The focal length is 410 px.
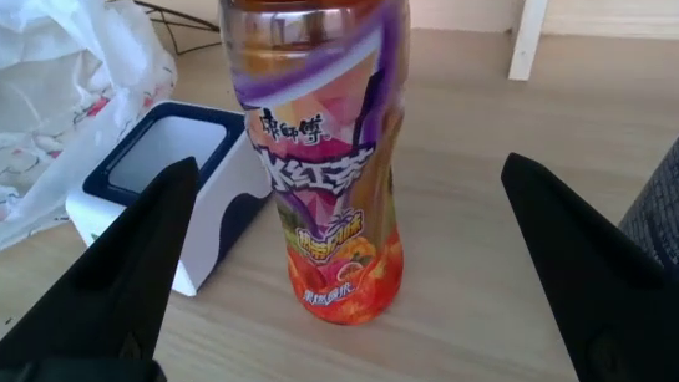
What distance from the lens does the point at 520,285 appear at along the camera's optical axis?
0.788ft

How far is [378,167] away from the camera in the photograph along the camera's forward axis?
0.160 metres

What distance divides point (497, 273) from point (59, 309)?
0.232m

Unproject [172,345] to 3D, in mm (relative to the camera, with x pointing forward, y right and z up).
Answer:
(235, -98, -91)

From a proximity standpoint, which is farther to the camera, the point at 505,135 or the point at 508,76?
the point at 508,76

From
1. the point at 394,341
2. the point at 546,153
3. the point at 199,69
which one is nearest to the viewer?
the point at 394,341

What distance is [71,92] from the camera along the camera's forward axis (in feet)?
1.493

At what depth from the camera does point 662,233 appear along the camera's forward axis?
143 millimetres

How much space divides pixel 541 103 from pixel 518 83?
3.5 cm

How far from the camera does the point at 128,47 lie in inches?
15.01

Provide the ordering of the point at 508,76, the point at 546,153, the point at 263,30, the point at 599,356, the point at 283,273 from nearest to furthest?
the point at 599,356 < the point at 263,30 < the point at 283,273 < the point at 546,153 < the point at 508,76

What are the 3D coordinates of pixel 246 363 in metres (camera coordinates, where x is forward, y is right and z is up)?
(0.224, -0.052, -0.096)

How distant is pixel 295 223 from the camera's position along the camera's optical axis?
17.6 centimetres

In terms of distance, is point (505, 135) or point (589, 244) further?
point (505, 135)

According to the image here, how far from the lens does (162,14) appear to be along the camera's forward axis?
555mm

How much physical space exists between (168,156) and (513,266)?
9.03 inches

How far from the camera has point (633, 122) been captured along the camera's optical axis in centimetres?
32.3

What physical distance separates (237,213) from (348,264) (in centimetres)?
10.6

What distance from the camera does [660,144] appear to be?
30.5 centimetres

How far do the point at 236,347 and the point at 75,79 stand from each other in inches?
16.04

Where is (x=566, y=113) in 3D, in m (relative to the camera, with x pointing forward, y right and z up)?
(0.339, 0.186, 0.064)

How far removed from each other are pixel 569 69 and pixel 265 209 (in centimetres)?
30.7

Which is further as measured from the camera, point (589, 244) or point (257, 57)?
point (257, 57)
